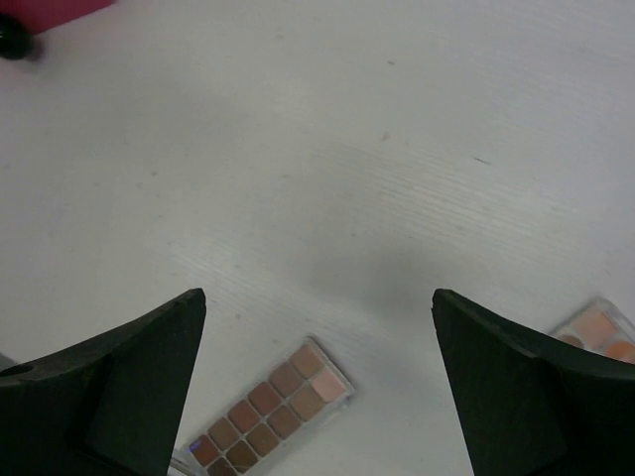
Operator: Let me know the depth of the peach-toned palette at pixel <595, 332>. Report lengths in centimeters. Digits only.
Robot: 23.1
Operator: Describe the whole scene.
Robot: A pale tabletop with a few small dark specks is seen from above, with two black gripper fingers reaching in from the bottom corners. A clear case holding rows of brown and pinkish squares lies between the fingers, and part of another case with peach-toned pans shows at the right edge. In the top left corner there is part of a dark pink or red object with something round and black beside it.
Operator: Order the spot at <210, 18> and the spot at <582, 267> by distance to the camera: which is closest?
Robot: spot at <582, 267>
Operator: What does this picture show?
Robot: It shows a robot gripper's two black fingers over a pale surface with what look like makeup palettes and a partly visible reddish object on it.
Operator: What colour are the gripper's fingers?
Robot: Black
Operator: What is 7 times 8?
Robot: 56
